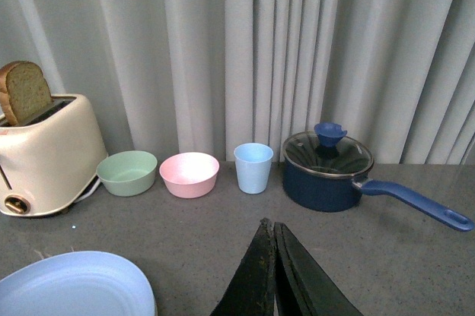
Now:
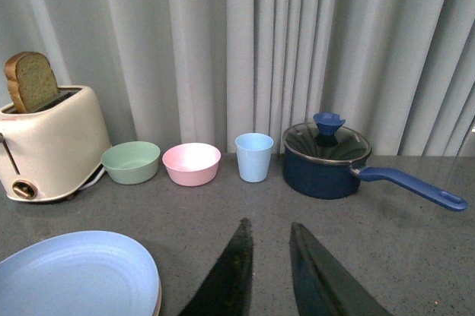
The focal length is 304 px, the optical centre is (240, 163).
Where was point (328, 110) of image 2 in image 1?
[329, 118]
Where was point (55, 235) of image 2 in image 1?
[49, 252]
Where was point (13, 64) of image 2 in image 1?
[3, 76]
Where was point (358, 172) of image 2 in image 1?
[360, 185]
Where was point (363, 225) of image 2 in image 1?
[365, 240]
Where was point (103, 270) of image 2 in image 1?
[97, 293]
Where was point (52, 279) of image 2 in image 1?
[45, 303]
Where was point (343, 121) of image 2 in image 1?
[345, 132]
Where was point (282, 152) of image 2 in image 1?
[281, 160]
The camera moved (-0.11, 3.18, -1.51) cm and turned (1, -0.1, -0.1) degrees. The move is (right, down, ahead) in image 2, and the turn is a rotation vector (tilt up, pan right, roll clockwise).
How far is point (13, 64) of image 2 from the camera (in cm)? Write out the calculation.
In image 1: (3, 76)
Lens distortion: small
Without the rotation = (3, 76) rotated by (-1, 0.1, 0.1) degrees = (5, 81)
Shift in y = 81 - 64 = 17 px
Pixels from centre = 81 - 163 = -82 px
Depth = (focal length * move down - pixels from centre * move ahead) / shift = (304 * 3.18 - (-82) * (-1.51)) / 17 = (966.72 - 123.82) / 17 = 842.9 / 17 = 49.6 cm
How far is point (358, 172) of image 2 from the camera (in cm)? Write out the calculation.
In image 1: (360, 185)
Lens distortion: small
Without the rotation = (360, 185) rotated by (-1, 0.1, 0.1) degrees = (361, 191)
Shift in y = 191 - 172 = 19 px
Pixels from centre = 191 - 163 = 28 px
Depth = (focal length * move down - pixels from centre * move ahead) / shift = (304 * 3.18 - 28 * (-1.51)) / 19 = (966.72 - (-42.28)) / 19 = 1009 / 19 = 53.1 cm
